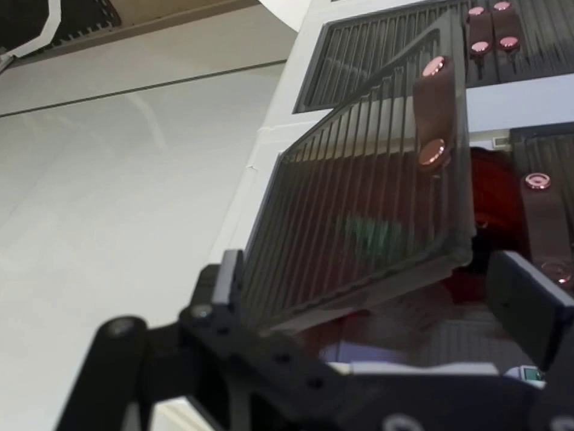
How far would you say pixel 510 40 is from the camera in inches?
16.72

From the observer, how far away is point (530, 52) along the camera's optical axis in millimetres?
406

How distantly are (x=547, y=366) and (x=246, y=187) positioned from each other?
13.00 inches

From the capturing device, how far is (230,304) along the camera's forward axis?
124mm

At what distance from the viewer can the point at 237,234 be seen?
391 mm

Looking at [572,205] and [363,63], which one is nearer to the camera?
[572,205]

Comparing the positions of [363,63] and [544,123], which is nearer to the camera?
[544,123]

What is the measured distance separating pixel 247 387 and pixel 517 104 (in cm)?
36.6

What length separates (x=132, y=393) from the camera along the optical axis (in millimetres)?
87

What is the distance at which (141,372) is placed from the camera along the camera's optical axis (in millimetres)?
94

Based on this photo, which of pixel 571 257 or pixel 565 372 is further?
pixel 571 257

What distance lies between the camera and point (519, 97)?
37.5 cm

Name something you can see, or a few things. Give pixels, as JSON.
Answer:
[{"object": "swung-out panel", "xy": [364, 203]}]

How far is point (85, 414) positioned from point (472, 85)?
41.9 cm

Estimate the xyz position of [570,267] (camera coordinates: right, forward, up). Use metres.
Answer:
(0.165, 0.261, -0.030)

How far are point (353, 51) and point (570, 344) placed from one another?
48.7 centimetres

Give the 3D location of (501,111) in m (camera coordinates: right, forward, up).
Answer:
(0.178, 0.373, 0.087)

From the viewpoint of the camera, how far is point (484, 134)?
0.368 meters
